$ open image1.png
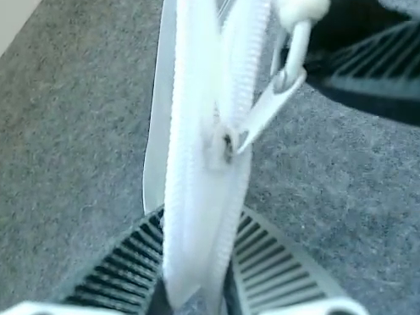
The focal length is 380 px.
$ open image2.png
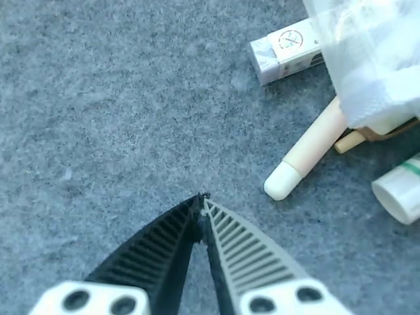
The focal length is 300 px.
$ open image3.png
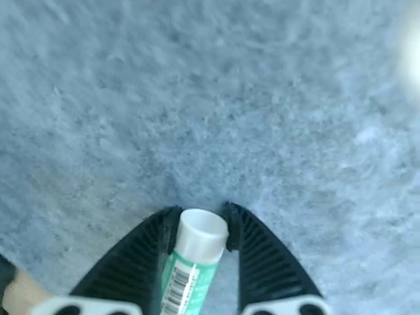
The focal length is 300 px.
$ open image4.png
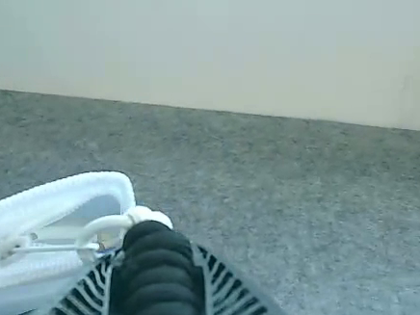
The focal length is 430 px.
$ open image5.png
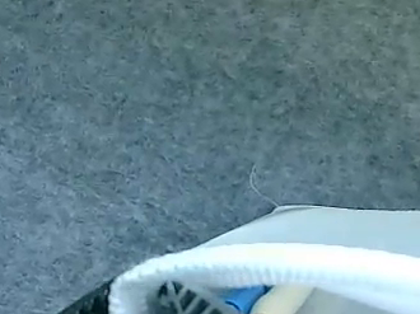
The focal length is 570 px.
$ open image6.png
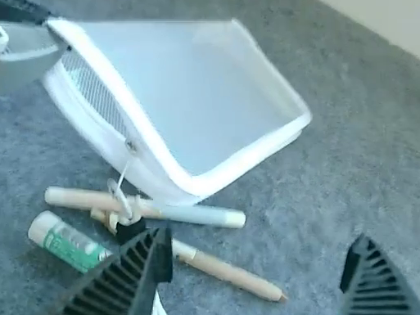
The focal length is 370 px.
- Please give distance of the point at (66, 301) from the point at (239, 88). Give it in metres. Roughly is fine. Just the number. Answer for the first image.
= 0.06
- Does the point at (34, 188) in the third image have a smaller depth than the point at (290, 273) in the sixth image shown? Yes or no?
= Yes.
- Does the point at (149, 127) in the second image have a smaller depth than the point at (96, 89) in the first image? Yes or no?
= Yes.
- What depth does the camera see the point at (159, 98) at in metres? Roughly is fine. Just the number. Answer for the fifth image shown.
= 0.29
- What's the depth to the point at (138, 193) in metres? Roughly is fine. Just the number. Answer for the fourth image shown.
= 0.40
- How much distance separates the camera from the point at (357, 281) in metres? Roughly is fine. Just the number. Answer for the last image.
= 0.10
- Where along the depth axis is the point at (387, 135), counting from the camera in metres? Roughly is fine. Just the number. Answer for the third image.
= 0.11
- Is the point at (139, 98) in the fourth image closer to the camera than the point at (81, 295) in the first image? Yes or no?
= No.
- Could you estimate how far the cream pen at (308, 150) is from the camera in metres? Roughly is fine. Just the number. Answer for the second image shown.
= 0.13
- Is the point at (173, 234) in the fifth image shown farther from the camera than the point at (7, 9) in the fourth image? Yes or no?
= No.
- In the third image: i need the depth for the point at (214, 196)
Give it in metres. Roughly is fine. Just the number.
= 0.12
